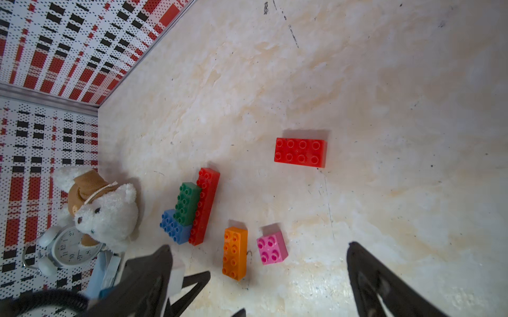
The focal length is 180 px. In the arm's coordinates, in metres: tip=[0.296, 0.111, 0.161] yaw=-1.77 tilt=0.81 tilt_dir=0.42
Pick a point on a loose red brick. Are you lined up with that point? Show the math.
Loose red brick: pixel (300, 153)
Spot straight below the gripper: (321, 217)
Offset right in the picture ≈ -0.016 m
Offset up in the picture ≈ 0.076 m
Picture right, in the arm's axes = (cos(yaw), sin(yaw)) = (cos(-1.77), sin(-1.77)) = (-0.198, -0.980)
Picture up, in the arm's axes = (-sin(yaw), cos(yaw)) = (0.980, -0.198)
Move = offset right × picture right + offset up × picture up = -0.016 × (-0.198, -0.980) + 0.076 × (0.980, -0.198) = (0.078, 0.001) m
Target = tip + move = (0.296, 0.111) + (0.078, 0.001) = (0.374, 0.112) m
Distance to move = √(0.078² + 0.001²) = 0.078 m
Lined up (within 0.02 m)? 0.078 ≥ 0.02, so no
